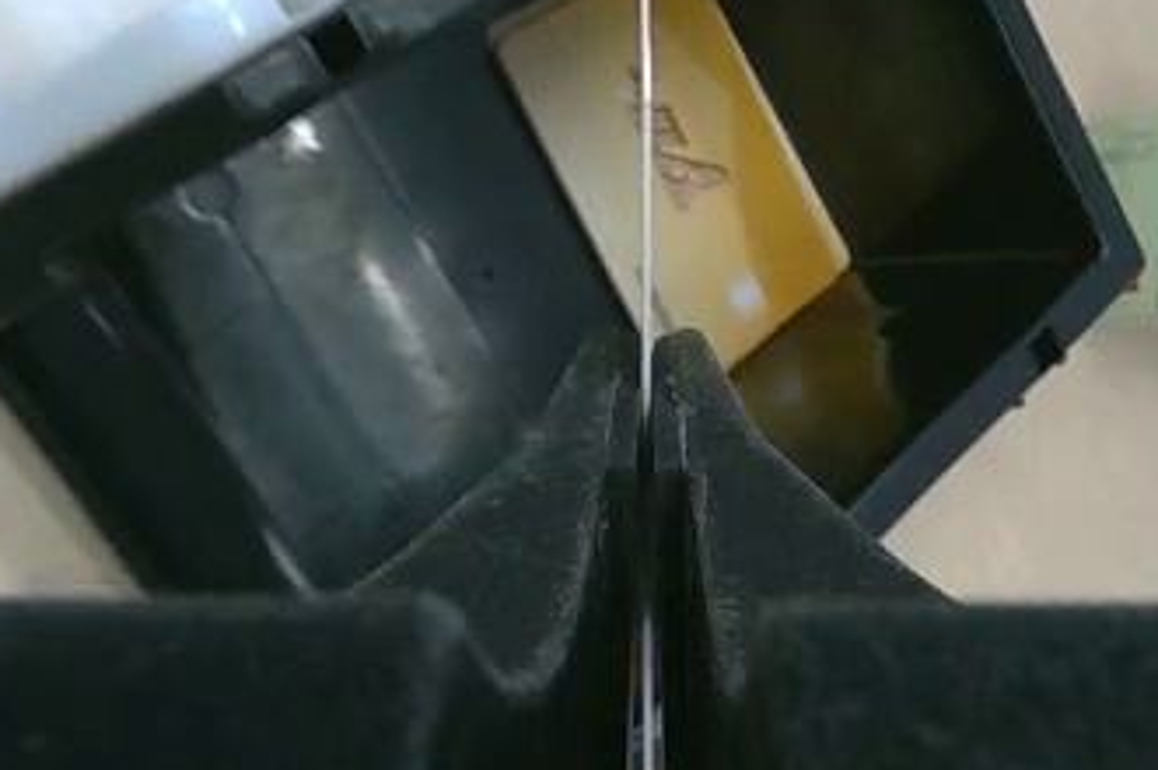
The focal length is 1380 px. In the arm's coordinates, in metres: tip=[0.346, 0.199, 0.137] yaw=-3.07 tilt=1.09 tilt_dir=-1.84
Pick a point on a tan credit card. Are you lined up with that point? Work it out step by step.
Tan credit card: at (746, 236)
Going straight down, the gripper lands at: (285, 354)
Error right in the picture ≈ 0.102 m
Error up in the picture ≈ 0.027 m
Picture right, in the arm's axes = (cos(yaw), sin(yaw)) = (cos(-3.07), sin(-3.07)) = (-0.997, -0.072)
Picture up, in the arm's axes = (-sin(yaw), cos(yaw)) = (0.072, -0.997)
Move = error right × picture right + error up × picture up = 0.102 × (-0.997, -0.072) + 0.027 × (0.072, -0.997) = (-0.100, -0.034) m
Target = tip + move = (0.346, 0.199) + (-0.100, -0.034) = (0.246, 0.165) m
Distance to move = √((-0.100)² + (-0.034)²) = 0.106 m
Lined up (within 0.02 m)? 0.106 ≥ 0.02, so no
